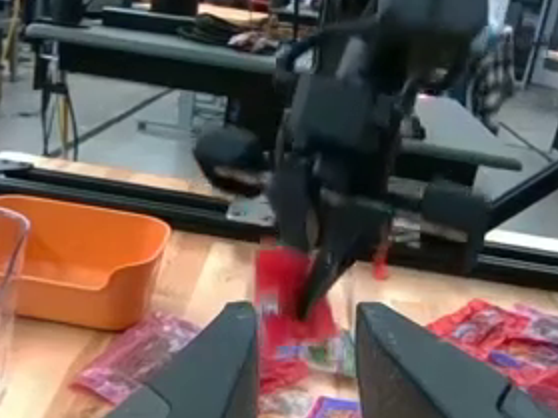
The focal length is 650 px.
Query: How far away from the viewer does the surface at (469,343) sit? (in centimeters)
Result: 53.2 centimeters.
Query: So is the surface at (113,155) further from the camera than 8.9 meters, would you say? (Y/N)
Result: N.
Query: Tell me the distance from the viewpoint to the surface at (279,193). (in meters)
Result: 0.395 meters.
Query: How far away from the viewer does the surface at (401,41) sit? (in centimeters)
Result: 35.9 centimeters.
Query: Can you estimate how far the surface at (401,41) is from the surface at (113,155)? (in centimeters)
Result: 343.2 centimeters.
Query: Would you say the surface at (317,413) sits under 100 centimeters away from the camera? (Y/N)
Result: Y.
